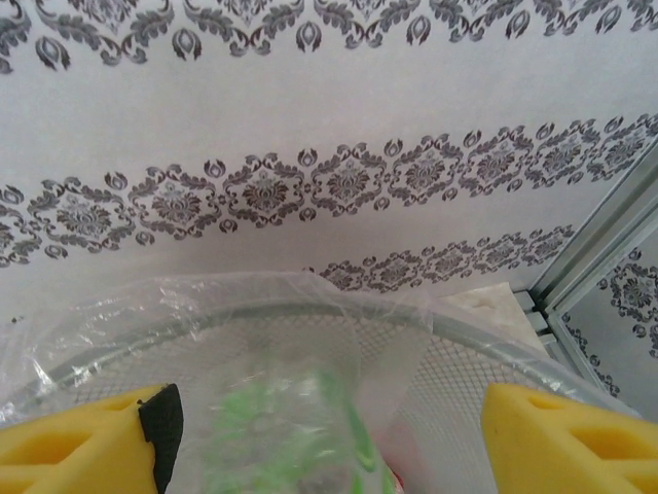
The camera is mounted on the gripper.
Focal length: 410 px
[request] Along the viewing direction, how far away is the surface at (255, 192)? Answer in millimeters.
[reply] 279 millimeters, roughly.
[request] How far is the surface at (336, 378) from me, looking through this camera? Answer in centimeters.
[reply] 18.1 centimeters.
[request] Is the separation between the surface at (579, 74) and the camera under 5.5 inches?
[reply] no
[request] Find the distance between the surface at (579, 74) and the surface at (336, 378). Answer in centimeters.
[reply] The distance is about 25.1 centimeters.
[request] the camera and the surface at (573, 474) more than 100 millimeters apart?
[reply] no
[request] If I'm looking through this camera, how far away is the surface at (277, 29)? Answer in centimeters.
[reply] 19.7 centimeters.
